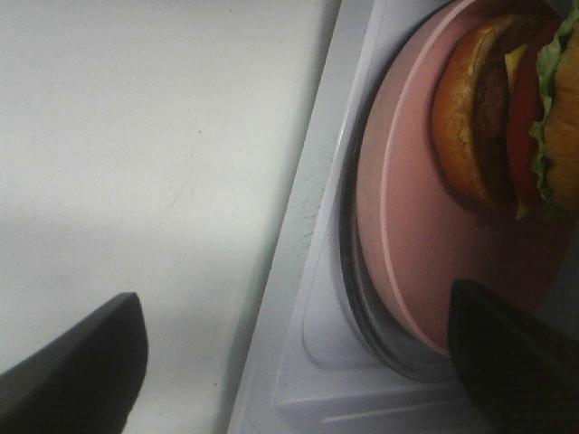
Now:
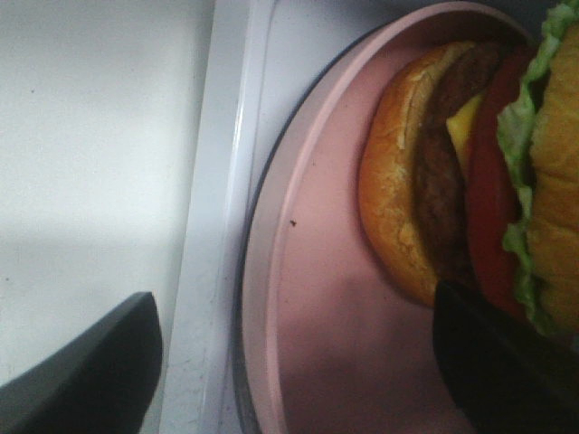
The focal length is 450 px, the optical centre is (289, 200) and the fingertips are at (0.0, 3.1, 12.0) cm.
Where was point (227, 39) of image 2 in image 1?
out of view
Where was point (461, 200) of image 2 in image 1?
[506, 108]
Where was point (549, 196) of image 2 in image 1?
[562, 103]
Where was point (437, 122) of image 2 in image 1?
[496, 58]
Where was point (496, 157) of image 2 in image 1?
[533, 78]
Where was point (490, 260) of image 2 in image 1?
[520, 144]
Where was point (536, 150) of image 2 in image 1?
[558, 75]
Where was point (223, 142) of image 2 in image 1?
[352, 49]
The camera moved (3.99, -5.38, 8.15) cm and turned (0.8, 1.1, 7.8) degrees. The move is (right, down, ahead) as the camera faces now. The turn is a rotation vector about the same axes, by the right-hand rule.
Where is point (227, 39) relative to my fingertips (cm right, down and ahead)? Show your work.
Same point in image 1: out of view, so can't triangulate
Estimated depth ≈ 15.8 cm
Right of the camera = (x − centre x) × depth ÷ focal length = (227 − 289) × 15.8 ÷ 450 = -2.2 cm
Down from the camera = (y − centre y) × depth ÷ focal length = (39 − 200) × 15.8 ÷ 450 = -5.7 cm
Offset = (right, down, depth) − fingertips = (-2.2, -5.7, 15.8) − (0.0, 3.1, 12.0) = (-2.2, -8.8, 3.8) cm
Between the fingers? no
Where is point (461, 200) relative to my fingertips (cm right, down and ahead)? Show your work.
Same point in image 1: (506, 108)
Lens distortion: small
Without the rotation = (506, 108) rotated by (-0.8, -1.1, -7.8) degrees = (481, 88)
Parallax in y = 88 − 200 = -112 px
Pixels from centre = 88 − 200 = -112 px
Depth = (focal length × move down − pixels from centre × move ahead) ÷ parallax = (450 × (-5.38) − (-112) × 8.15) ÷ (-112) = (-2421 − (-912.8)) ÷ (-112) = -1508.2 ÷ (-112) = 13.5 cm
Right of the camera = (x − centre x) × depth ÷ focal length = (461 − 289) × 13.5 ÷ 450 = 5.2 cm
Down from the camera = (y − centre y) × depth ÷ focal length = (200 − 200) × 13.5 ÷ 450 = 0.0 cm
Offset = (right, down, depth) − fingertips = (5.2, 0.0, 13.5) − (0.0, 3.1, 12.0) = (5.2, -3.1, 1.5) cm
Between the fingers? no
